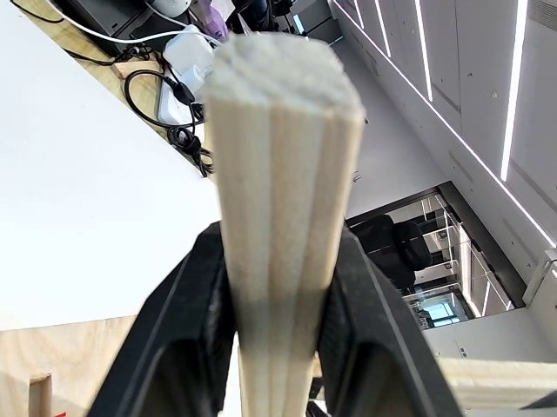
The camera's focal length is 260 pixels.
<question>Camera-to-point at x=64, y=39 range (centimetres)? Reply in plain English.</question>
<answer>Roughly 34.7cm from the viewpoint.</answer>
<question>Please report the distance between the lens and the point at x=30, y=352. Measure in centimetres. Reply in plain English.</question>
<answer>17.2cm or so.</answer>
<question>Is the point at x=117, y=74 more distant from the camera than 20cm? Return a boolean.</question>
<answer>True</answer>
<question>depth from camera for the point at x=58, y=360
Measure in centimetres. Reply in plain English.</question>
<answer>Maybe 18.3cm.</answer>
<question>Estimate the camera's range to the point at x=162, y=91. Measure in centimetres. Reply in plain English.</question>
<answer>I'd estimate 48.3cm.</answer>
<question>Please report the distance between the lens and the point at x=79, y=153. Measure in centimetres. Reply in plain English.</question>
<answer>About 29.2cm from the camera.</answer>
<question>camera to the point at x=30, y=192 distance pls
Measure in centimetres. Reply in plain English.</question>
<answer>It's about 23.3cm away.</answer>
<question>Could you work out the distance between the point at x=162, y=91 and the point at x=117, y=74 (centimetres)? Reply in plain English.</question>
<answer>approx 8.3cm</answer>
